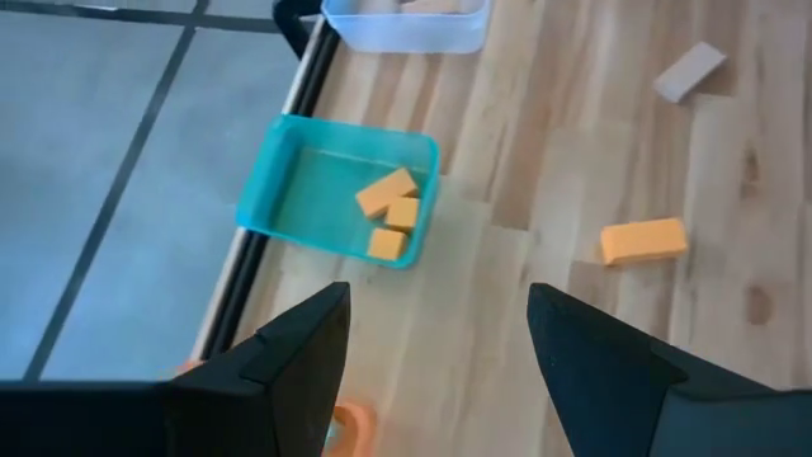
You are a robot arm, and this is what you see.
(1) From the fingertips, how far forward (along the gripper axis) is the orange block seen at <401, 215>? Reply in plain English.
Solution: Looking down the gripper's axis, the fingertips are behind the orange block seen at <401, 215> by 29.1 cm.
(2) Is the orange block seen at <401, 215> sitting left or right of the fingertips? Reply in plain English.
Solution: To bring the tool in line with the orange block seen at <401, 215>, nudge it left.
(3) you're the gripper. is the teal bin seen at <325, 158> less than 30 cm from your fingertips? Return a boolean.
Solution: false
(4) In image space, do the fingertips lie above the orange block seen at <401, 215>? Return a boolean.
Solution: False.
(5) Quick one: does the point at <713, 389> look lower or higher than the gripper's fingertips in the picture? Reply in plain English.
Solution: In the picture, the point at <713, 389> appears lower than the gripper's fingertips.
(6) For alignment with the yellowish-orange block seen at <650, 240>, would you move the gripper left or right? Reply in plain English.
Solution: Measured against the claw, the yellowish-orange block seen at <650, 240> lies right.
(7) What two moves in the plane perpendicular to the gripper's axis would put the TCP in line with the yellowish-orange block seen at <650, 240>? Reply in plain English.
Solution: To center the yellowish-orange block seen at <650, 240> on the tool axis, the gripper moves 19.5 cm right and 7.0 cm down.
